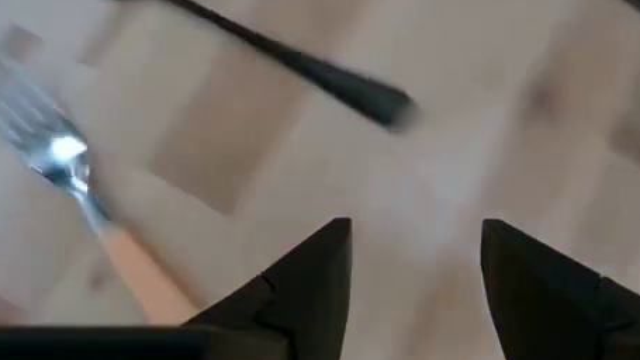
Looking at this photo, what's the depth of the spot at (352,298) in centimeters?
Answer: The estimated depth of the spot at (352,298) from the camera is 19.7 cm.
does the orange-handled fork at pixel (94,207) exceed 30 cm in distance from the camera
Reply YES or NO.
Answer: NO
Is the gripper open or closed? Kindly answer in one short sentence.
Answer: The gripper is open.
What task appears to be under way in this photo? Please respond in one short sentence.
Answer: The gripper appears to be moving over a wooden surface to handle utensils.
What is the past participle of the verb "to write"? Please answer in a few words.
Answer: It is "written".
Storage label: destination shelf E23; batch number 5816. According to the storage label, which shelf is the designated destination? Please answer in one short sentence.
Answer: The designated destination is shelf E23.
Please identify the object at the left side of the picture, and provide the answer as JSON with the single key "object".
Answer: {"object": "fork"}
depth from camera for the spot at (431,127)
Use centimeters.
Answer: In this image, the depth of the spot at (431,127) is roughly 20.6 cm.
